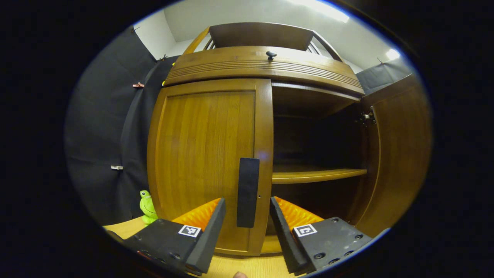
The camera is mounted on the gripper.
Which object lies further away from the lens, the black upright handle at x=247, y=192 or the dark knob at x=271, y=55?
The dark knob.

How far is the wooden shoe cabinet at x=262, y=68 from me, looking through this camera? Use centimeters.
24.0 cm.

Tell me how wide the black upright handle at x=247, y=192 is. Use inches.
1.2 in.

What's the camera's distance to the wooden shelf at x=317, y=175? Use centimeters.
21.8 cm.

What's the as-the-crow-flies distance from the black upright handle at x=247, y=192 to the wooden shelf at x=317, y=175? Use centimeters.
15.0 cm.

